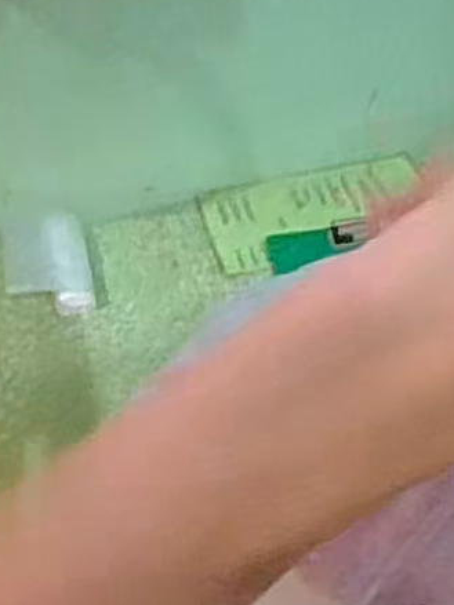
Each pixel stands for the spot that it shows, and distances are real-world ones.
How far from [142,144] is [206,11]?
122mm

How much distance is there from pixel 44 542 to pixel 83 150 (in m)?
0.597

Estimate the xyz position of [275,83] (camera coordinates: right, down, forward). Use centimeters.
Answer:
(4.0, -18.0, 74.0)

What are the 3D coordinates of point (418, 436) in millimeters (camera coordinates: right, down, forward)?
(39, 27, 172)

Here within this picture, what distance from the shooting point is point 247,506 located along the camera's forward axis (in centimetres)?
17.5

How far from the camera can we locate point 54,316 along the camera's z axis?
0.676 meters

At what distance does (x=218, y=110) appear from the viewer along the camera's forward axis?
2.444 ft

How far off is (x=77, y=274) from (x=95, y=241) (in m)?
0.047

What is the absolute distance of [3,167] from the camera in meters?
0.724

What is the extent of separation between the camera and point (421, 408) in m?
0.171

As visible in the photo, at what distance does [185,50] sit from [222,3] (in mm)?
47

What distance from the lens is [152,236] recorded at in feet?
2.413

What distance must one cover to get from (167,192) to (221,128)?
0.241 feet

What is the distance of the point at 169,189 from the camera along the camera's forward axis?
77.8 centimetres

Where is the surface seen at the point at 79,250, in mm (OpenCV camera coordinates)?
(-122, -42, 713)

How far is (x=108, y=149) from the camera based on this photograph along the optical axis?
75.3 cm

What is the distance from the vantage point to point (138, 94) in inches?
28.81

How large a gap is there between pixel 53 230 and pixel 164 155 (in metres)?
0.122

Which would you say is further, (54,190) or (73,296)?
(54,190)
